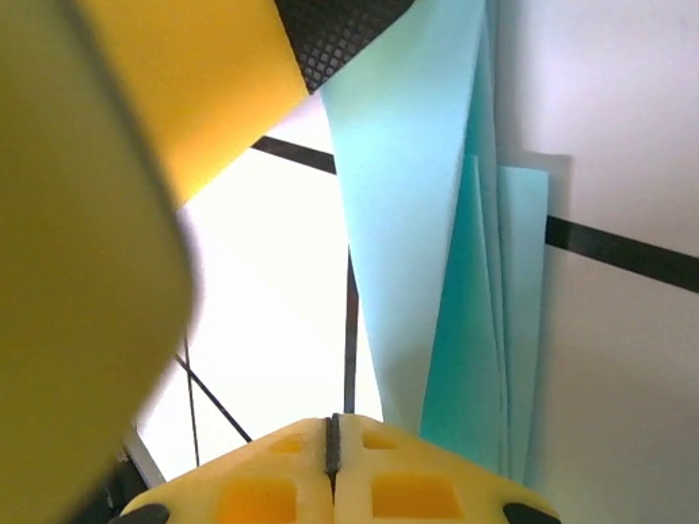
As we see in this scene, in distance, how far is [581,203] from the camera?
0.069 metres

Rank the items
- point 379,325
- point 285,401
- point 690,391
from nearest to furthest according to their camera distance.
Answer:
1. point 690,391
2. point 379,325
3. point 285,401

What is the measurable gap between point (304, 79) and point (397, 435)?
0.055m

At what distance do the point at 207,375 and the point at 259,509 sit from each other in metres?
0.129

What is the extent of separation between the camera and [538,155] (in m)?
0.072

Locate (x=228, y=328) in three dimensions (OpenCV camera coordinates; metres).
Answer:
(-0.039, 0.021, 0.169)

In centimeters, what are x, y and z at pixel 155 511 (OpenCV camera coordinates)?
(-2.3, 2.9, 6.2)

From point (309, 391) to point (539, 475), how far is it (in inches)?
2.57

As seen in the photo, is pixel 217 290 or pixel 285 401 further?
pixel 217 290

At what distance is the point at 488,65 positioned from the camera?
0.238 ft

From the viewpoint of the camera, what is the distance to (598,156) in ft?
0.216

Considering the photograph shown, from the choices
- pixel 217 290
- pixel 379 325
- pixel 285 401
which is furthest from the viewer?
pixel 217 290

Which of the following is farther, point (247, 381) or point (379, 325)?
point (247, 381)

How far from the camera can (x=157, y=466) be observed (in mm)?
299

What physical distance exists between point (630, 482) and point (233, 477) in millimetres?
52

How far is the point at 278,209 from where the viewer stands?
0.419ft

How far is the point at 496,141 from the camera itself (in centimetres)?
7.6

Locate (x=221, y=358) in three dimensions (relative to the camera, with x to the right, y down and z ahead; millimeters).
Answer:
(-44, 33, 181)

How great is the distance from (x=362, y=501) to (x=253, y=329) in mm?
95

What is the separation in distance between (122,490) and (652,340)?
0.358 m

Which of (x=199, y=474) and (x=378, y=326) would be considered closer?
(x=199, y=474)

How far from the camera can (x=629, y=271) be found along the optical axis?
0.066 metres

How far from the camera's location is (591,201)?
0.068 m
